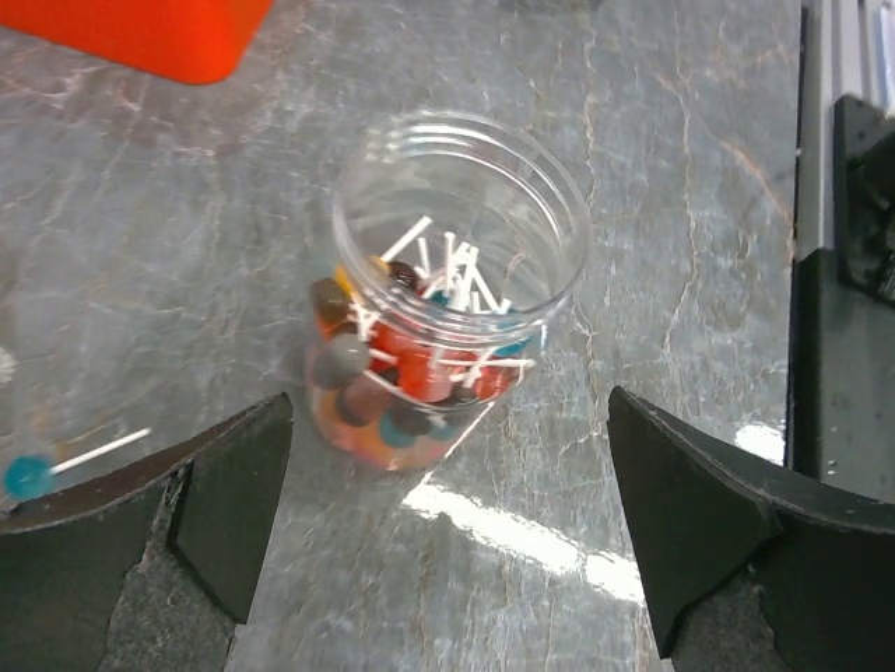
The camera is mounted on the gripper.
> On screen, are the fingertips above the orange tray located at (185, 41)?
No
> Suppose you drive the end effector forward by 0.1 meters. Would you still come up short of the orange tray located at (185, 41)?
Yes
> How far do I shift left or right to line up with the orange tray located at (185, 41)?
Left: 130 millimeters
